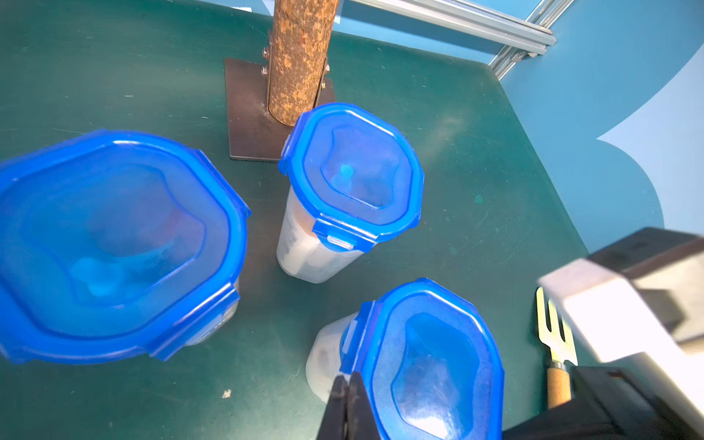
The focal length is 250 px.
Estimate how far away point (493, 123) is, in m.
0.487
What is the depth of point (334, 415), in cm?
7.3
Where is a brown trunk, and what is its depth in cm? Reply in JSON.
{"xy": [304, 19], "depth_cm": 20.4}
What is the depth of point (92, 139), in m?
0.101
